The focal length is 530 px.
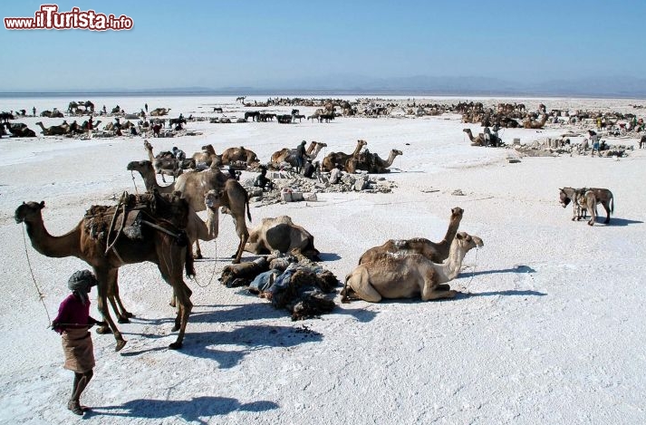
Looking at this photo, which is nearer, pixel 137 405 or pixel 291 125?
pixel 137 405

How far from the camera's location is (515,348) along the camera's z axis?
6869mm

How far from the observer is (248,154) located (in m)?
23.9

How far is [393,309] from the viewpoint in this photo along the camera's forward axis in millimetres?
8124

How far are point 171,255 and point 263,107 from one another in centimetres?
6939

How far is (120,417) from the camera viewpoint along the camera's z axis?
18.4 feet

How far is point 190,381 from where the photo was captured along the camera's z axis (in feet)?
20.5

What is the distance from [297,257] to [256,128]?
108 ft

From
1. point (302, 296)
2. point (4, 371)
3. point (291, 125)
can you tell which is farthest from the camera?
point (291, 125)

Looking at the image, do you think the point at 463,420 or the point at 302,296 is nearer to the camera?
the point at 463,420

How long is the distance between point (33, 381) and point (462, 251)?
20.7 ft

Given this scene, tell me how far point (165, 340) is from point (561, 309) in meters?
5.87

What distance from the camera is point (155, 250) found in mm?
7229

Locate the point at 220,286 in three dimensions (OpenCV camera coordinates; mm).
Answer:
(-1814, 1316, 9330)

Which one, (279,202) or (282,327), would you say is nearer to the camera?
(282,327)

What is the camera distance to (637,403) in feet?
18.6

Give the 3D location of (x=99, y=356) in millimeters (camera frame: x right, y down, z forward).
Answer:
(-2916, 1877, 6862)

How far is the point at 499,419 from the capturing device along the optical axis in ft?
18.0

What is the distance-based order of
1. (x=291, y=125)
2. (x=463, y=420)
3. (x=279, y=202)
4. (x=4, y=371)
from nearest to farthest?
1. (x=463, y=420)
2. (x=4, y=371)
3. (x=279, y=202)
4. (x=291, y=125)

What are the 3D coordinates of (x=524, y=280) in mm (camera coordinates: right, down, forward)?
(3534, 1194, 9247)

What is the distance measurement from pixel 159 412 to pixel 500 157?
76.3ft

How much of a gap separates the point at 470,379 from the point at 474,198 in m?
10.8

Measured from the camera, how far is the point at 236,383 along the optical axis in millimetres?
6208
